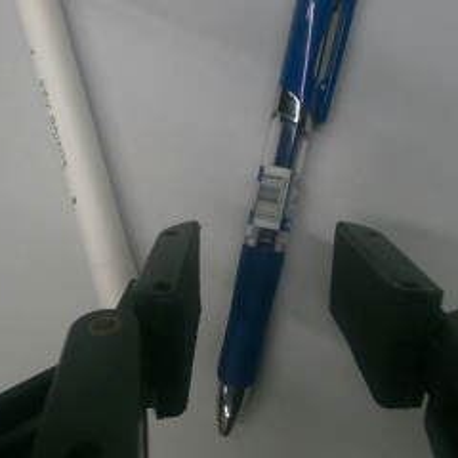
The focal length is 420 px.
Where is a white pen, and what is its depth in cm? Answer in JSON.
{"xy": [69, 144], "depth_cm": 12.3}
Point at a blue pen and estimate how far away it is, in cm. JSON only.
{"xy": [285, 180], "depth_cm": 11.1}
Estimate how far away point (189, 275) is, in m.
0.080
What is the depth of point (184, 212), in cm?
12.6
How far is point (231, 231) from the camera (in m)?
0.123
